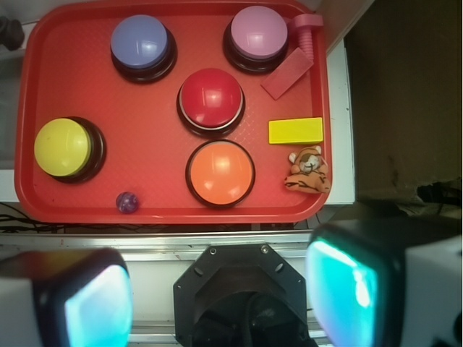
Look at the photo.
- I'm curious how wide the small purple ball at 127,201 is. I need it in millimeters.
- 26mm
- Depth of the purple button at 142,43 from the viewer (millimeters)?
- 287mm
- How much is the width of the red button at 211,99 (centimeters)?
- 8.1cm
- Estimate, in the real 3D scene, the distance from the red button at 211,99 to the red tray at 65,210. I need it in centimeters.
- 23.6cm
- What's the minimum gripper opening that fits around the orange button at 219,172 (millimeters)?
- 83mm
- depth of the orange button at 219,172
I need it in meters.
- 0.283m
